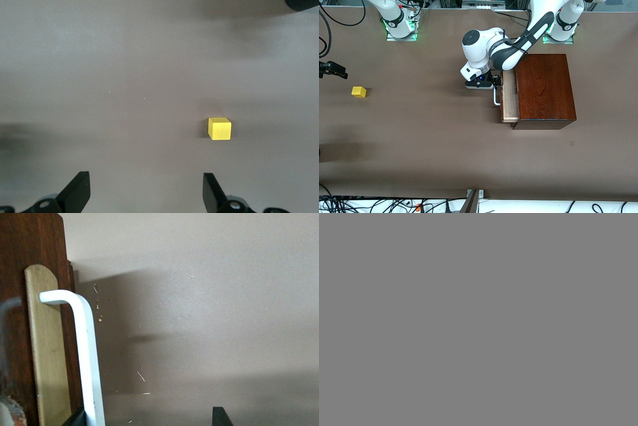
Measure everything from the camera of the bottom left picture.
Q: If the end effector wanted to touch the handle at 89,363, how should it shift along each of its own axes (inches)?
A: Left by 1.6 inches, up by 1.7 inches, back by 0.7 inches.
